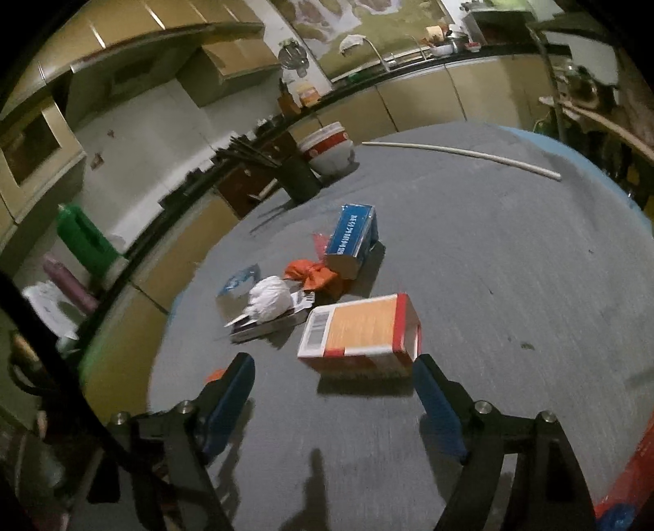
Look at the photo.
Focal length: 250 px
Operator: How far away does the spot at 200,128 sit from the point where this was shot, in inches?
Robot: 48.3 inches
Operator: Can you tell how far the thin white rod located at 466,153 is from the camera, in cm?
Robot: 33.6 centimetres
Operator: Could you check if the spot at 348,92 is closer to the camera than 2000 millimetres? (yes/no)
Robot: Yes
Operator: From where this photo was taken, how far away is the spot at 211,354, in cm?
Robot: 31.8 centimetres
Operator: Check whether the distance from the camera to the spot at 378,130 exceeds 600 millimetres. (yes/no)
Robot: Yes
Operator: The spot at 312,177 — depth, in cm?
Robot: 50.3 centimetres
